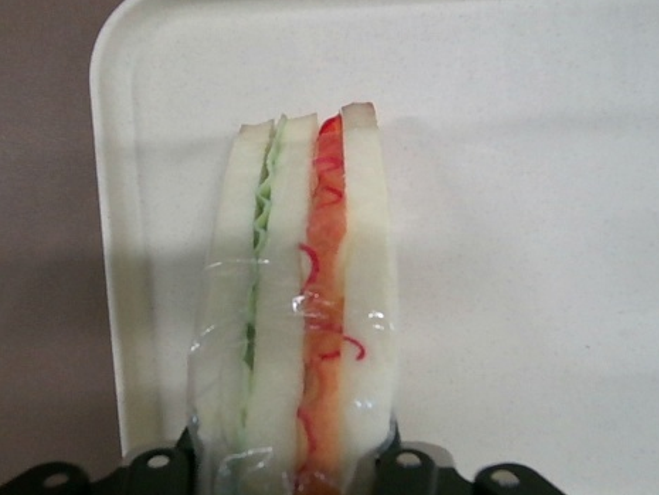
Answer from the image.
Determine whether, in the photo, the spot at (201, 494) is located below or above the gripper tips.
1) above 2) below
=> 2)
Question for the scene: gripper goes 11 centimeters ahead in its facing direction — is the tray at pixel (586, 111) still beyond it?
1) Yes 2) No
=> 2)
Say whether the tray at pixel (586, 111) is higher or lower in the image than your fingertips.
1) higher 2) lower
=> 1)
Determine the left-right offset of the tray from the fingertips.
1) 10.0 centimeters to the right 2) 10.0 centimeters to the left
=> 1)
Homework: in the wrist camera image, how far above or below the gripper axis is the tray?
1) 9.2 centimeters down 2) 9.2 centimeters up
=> 2)
